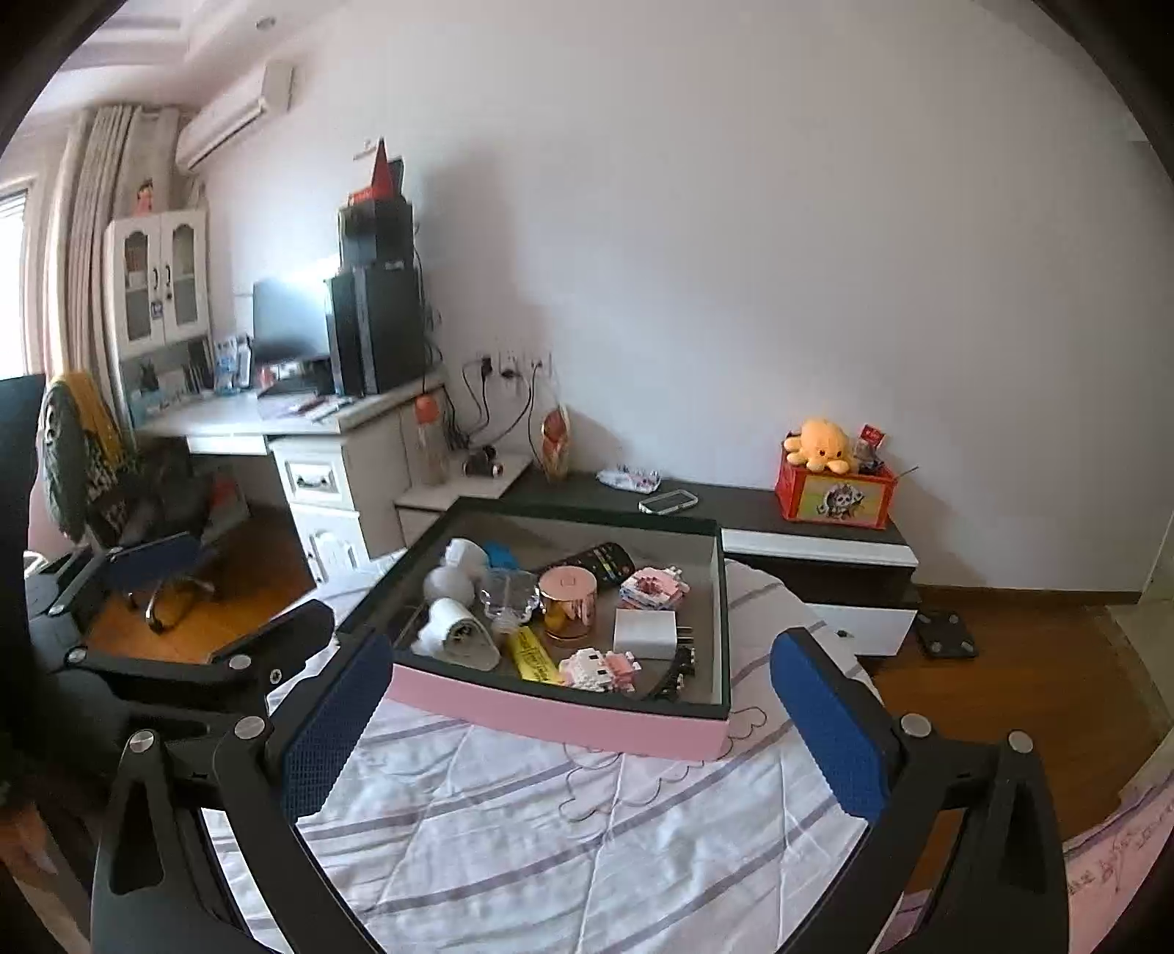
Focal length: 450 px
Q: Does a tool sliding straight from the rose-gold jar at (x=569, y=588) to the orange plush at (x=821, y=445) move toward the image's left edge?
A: No
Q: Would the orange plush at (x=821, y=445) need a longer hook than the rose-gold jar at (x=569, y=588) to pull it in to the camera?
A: Yes
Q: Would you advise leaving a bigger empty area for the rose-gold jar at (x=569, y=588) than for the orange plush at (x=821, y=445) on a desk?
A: No
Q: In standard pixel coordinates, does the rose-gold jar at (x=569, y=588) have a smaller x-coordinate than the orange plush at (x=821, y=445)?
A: Yes
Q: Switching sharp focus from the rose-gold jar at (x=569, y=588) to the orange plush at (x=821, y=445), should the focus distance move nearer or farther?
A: Farther
